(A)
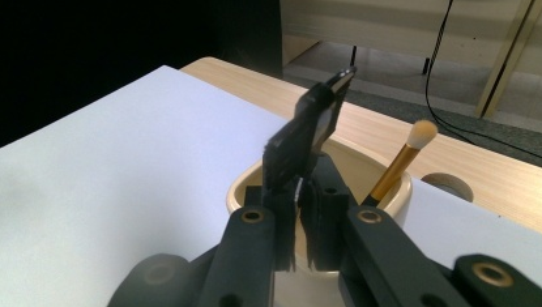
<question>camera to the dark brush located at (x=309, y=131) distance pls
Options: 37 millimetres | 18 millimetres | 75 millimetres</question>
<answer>75 millimetres</answer>
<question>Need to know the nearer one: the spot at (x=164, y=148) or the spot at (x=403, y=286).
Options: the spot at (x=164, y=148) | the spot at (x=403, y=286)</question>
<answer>the spot at (x=403, y=286)</answer>
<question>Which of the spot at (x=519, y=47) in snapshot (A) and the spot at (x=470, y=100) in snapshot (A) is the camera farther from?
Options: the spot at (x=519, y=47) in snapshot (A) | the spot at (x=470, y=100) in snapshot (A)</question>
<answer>the spot at (x=470, y=100) in snapshot (A)</answer>
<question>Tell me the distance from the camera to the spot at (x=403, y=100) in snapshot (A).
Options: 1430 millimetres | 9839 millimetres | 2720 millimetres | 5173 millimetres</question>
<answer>1430 millimetres</answer>
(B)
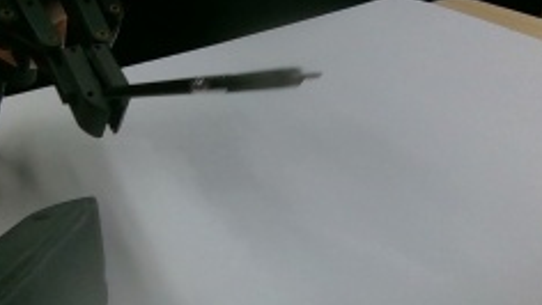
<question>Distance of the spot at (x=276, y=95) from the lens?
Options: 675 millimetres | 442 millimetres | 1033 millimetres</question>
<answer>442 millimetres</answer>
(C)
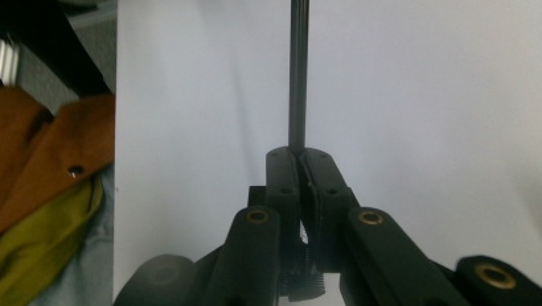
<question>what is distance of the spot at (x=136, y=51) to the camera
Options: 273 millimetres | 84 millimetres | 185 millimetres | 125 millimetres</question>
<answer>273 millimetres</answer>
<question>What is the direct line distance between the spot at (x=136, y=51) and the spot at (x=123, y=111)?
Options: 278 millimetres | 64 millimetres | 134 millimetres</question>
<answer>64 millimetres</answer>
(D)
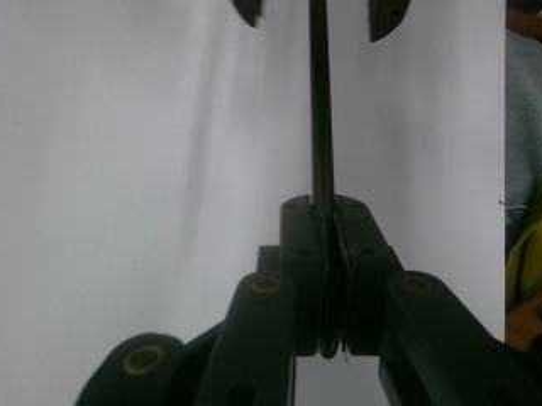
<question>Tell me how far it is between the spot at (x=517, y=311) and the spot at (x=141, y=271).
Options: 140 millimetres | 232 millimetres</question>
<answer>232 millimetres</answer>
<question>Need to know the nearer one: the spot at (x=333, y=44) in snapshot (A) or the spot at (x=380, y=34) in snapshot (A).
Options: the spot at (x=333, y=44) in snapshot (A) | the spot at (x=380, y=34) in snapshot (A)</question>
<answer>the spot at (x=380, y=34) in snapshot (A)</answer>
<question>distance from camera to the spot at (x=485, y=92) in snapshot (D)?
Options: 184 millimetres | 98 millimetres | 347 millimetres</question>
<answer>184 millimetres</answer>
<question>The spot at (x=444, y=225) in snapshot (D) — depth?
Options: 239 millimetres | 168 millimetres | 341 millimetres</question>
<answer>168 millimetres</answer>
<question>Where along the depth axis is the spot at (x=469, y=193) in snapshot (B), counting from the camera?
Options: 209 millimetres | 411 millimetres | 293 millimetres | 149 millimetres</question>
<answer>293 millimetres</answer>
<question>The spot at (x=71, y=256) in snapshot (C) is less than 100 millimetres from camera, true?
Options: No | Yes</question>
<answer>No</answer>
